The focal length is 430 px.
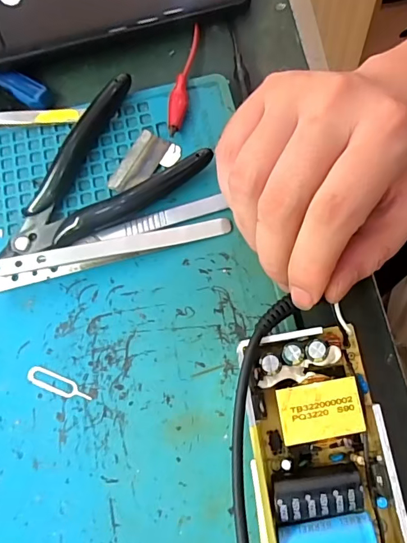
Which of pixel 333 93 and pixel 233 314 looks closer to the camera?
pixel 333 93

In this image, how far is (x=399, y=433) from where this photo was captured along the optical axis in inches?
7.50

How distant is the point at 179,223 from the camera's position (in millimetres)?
227

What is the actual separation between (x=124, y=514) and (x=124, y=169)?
6.72 inches

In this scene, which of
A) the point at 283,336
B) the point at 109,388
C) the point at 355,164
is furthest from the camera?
the point at 109,388

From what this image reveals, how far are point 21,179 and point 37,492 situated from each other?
15.9cm

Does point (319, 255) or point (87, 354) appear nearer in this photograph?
point (319, 255)

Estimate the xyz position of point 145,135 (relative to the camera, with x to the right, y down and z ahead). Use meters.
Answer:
(-0.030, -0.076, 0.246)

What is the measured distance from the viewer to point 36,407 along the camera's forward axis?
214mm

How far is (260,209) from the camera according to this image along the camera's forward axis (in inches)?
6.61

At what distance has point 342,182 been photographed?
147mm

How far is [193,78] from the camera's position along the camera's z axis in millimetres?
250

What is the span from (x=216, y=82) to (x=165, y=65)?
0.037 m

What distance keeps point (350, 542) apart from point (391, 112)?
0.548ft

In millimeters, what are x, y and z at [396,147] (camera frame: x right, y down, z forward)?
(72, -46, 149)

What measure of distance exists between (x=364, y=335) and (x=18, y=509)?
0.184 m

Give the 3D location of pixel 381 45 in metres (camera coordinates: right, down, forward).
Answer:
(0.422, -0.530, 0.950)

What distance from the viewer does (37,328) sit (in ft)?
0.740

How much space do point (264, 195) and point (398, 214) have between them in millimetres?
65

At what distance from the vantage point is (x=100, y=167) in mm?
246

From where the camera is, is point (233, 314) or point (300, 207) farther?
point (233, 314)

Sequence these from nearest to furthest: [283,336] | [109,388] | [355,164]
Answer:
1. [355,164]
2. [283,336]
3. [109,388]

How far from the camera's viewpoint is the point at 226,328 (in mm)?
211
